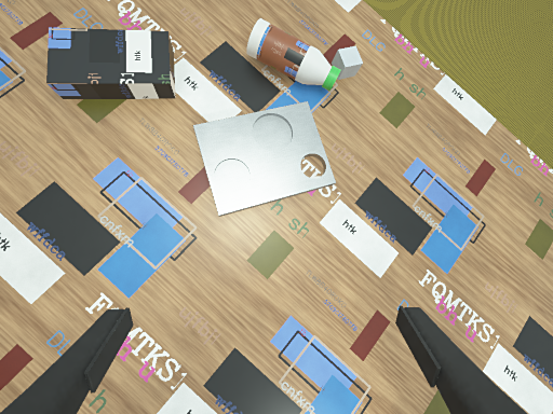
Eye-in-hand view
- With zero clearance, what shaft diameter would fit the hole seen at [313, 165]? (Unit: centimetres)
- around 3.5 centimetres
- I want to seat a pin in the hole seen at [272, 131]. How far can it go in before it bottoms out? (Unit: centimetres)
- around 0.6 centimetres
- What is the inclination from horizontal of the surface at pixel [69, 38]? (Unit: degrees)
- around 0 degrees
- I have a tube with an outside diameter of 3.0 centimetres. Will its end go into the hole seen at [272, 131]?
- yes
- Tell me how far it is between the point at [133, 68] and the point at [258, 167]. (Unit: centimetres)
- around 19.1 centimetres
